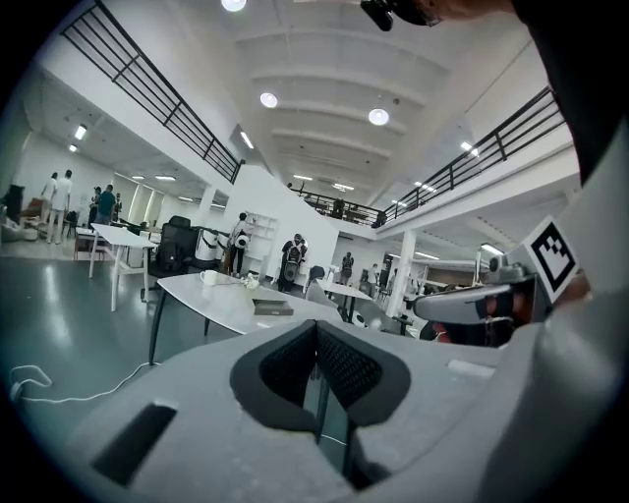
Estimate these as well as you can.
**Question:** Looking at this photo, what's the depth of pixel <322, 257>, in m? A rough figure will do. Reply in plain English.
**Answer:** It's roughly 4.6 meters from the lens.

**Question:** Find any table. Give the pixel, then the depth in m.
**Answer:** <222, 301>, 0.8 meters

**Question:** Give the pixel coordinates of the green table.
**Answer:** I don't see the green table anywhere in the frame.

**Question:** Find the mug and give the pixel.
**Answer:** <209, 277>

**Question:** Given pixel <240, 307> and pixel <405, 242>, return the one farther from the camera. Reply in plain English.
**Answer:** Pixel <405, 242>, by depth.

